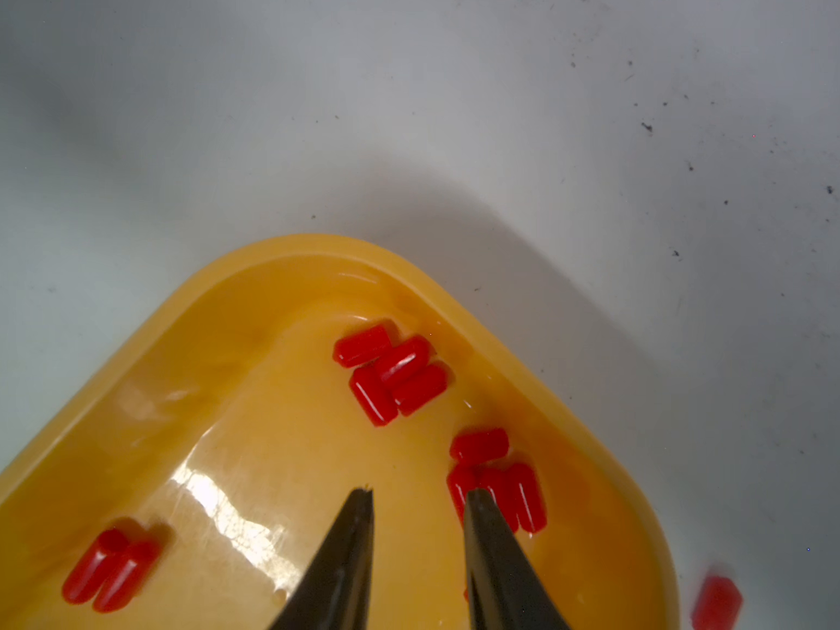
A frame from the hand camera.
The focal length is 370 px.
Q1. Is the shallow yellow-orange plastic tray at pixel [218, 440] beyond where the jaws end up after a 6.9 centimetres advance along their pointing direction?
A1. No

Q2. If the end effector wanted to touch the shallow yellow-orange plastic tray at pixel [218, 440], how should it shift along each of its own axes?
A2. Left 79 millimetres, down 27 millimetres and forward 47 millimetres

